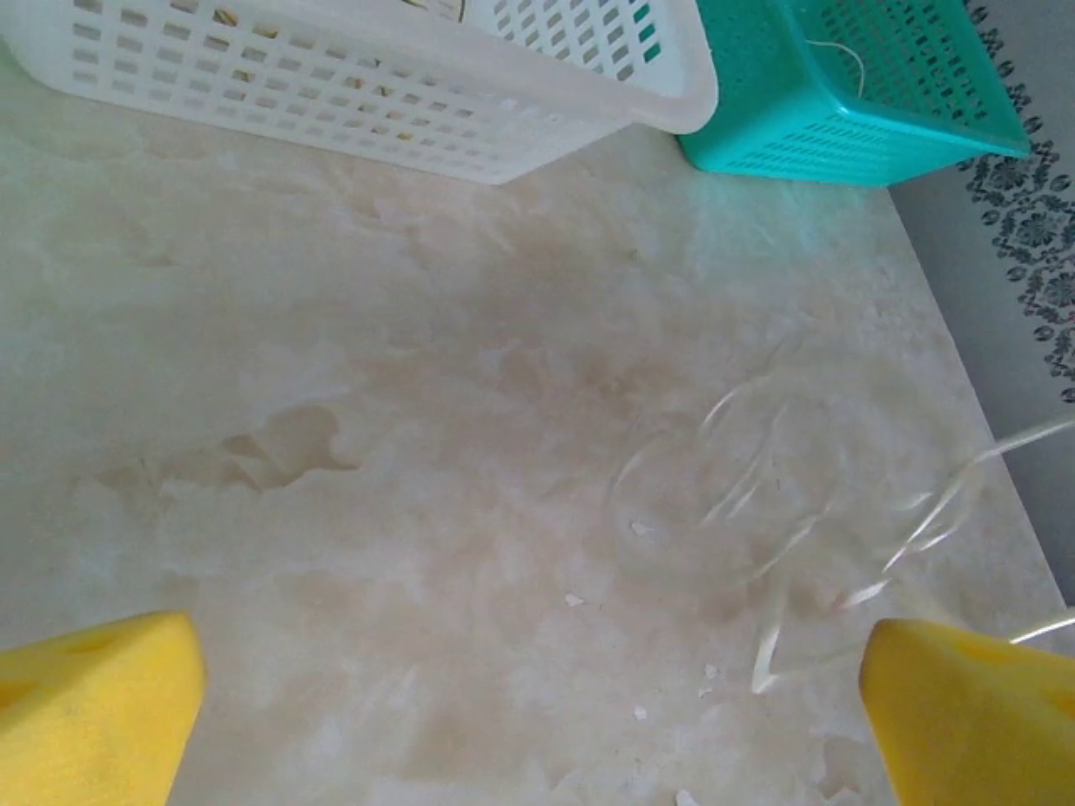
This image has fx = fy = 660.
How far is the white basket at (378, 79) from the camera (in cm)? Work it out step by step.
Real size ≈ 23.0 cm
Edges: (66, 92), (716, 92)
Apparent size = 716 - 66 = 650 px
Distance from the camera = focal length · real size / apparent size = 660 · 23.0 / 650 = 23.4 cm
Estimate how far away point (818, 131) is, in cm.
38.5
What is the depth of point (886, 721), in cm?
9.0
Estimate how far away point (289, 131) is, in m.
0.251
